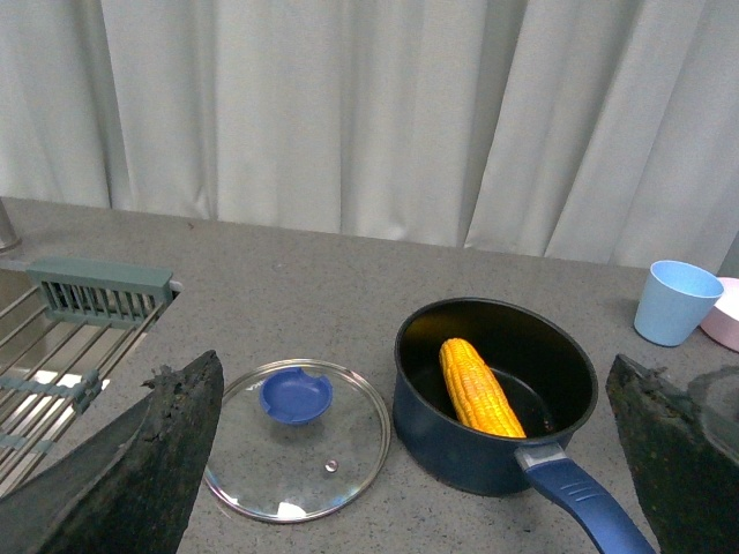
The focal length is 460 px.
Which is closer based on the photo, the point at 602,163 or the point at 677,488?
the point at 677,488

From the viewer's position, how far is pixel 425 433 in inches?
14.39

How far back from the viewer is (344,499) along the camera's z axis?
365mm

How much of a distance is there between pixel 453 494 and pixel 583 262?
476mm

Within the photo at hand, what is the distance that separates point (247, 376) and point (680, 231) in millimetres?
641

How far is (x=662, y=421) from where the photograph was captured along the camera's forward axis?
0.269 feet

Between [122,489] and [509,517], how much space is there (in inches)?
14.45

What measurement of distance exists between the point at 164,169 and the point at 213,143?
0.094 metres

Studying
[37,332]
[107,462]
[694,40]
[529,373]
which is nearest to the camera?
[107,462]

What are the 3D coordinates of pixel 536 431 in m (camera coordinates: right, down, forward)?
(0.156, 0.137, 0.427)

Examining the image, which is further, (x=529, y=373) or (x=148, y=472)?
(x=529, y=373)

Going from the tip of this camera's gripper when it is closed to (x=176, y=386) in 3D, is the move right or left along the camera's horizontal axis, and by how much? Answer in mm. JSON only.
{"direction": "left", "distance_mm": 45}

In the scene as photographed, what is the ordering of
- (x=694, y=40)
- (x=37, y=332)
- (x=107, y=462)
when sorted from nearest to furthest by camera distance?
(x=107, y=462) < (x=694, y=40) < (x=37, y=332)

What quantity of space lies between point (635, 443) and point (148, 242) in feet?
2.350

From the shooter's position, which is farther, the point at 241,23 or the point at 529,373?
the point at 241,23

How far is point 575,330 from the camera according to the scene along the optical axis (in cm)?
57.4

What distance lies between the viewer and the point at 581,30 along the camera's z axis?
1.808ft

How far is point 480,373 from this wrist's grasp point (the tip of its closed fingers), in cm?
33.4

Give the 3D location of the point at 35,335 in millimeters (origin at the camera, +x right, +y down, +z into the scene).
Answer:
(-450, 69, 615)

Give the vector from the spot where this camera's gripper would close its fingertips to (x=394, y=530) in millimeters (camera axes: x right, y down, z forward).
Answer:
(9, 169, 248)

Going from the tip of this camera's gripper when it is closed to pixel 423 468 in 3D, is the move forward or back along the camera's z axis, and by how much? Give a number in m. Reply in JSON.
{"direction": "forward", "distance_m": 0.292}

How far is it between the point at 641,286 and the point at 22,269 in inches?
34.66

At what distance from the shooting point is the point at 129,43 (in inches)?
23.87

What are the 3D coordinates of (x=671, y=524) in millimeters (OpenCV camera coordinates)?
(54, 42, 81)

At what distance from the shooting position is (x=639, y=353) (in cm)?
54.4

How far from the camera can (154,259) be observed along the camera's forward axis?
65.4cm

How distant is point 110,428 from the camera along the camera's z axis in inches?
2.86
